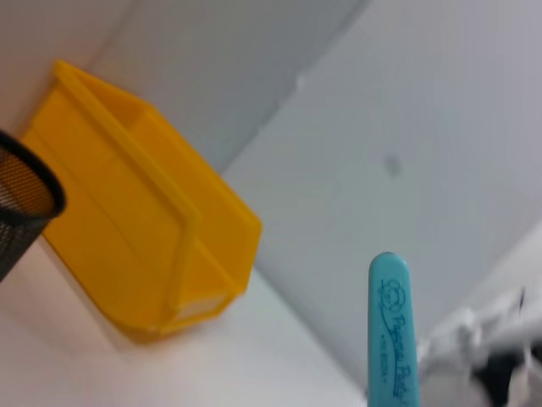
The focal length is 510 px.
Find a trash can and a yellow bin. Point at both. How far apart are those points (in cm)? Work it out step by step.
Trash can: pixel (32, 199), depth ≈ 29.1 cm
Yellow bin: pixel (155, 236), depth ≈ 39.2 cm
Difference in the image plane ≈ 5.4 cm
Depth difference = 39.2 − 29.1 = 10.1 cm
Straight-line distance = √(difference in the image plane² + depth difference²) = √(5.4² + 10.1²) = 11.5 cm
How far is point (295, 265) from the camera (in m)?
0.819
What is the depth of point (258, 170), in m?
0.836
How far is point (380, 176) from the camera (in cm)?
78.2
